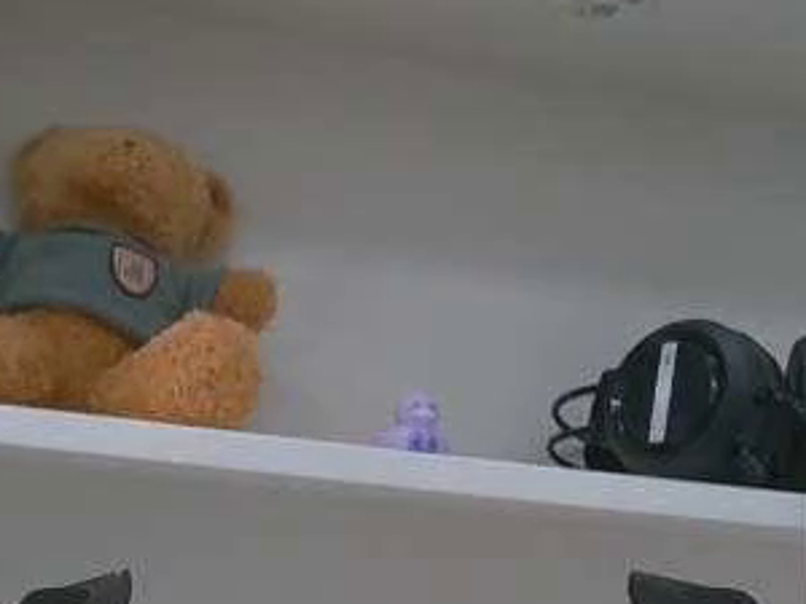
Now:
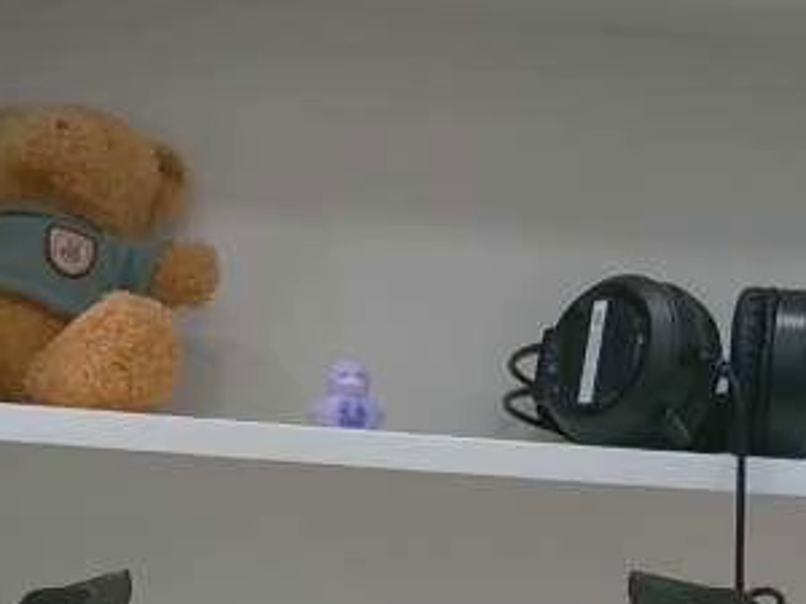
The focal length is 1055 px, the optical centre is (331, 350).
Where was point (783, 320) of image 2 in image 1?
out of view
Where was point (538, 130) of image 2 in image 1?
[572, 181]
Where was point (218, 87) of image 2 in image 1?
[264, 120]
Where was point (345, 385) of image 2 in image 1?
[417, 416]
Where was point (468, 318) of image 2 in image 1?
[502, 360]
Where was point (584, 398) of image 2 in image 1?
[655, 437]
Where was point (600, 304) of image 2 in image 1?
[669, 346]
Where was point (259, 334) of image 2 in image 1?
[297, 367]
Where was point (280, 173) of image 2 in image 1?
[323, 208]
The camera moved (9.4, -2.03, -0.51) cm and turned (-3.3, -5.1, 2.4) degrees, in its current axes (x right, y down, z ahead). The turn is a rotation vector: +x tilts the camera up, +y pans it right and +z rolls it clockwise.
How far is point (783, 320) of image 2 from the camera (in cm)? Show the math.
In image 1: out of view, so can't triangulate
Estimated depth ~ 55.7 cm
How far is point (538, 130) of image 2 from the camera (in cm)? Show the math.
In image 1: (572, 181)
Lens distortion: small
With the camera's turn undone = (572, 181) rotated by (3.3, 5.1, -2.4) degrees = (668, 101)
Disparity in x = 668 - 538 = 130 px
Pixels from centre = 668 - 331 = 337 px
Depth = (focal length * move right - pixels from centre * move ahead) / disparity = (1055 * 9.4 - 337 * (-0.51)) / 130 = (9917 - (-171.87)) / 130 = 10088.87 / 130 = 77.6 cm
